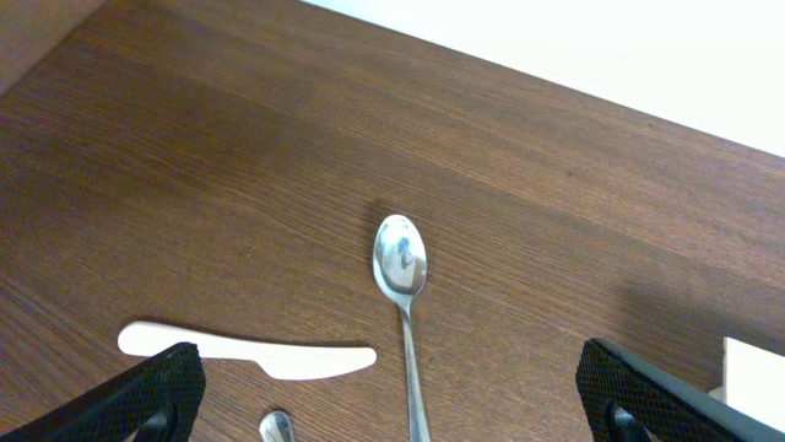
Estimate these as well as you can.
(1) is the robot hand on the right or left of the white knife at (247, 357) in this shot?
Solution: right
(2) relative to the spoon at (401, 263), is the white knife at (247, 357) left or right in the picture?
Solution: left
(3) Does pushing the gripper 6 centimetres ahead make its fingertips undershoot the white knife at (247, 357)?
Solution: yep
